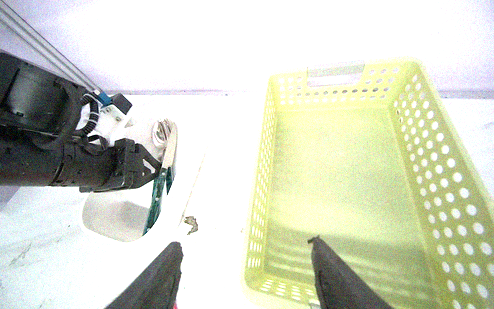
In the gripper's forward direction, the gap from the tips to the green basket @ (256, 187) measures 4.2 inches.
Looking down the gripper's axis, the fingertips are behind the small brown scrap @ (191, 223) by 5.8 inches.
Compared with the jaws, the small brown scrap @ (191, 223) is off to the left.
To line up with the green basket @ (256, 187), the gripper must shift right.
